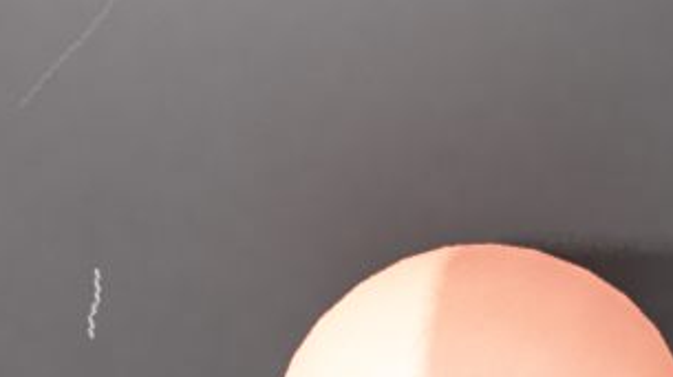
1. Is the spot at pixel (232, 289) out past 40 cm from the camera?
no
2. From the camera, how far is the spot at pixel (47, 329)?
The spot at pixel (47, 329) sits about 16.9 cm away.
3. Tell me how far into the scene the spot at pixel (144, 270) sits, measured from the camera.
It's 16.5 cm away.
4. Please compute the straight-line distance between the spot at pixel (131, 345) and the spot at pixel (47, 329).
Roughly 1.3 cm in a straight line.
